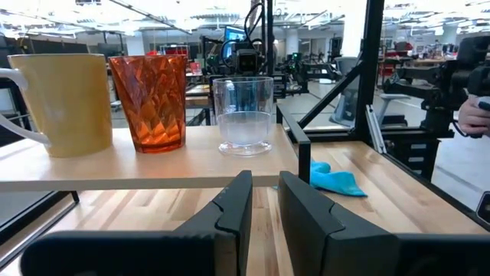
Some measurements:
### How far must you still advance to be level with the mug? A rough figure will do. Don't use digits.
eighteen centimetres

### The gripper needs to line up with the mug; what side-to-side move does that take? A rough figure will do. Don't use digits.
left: twenty-two centimetres

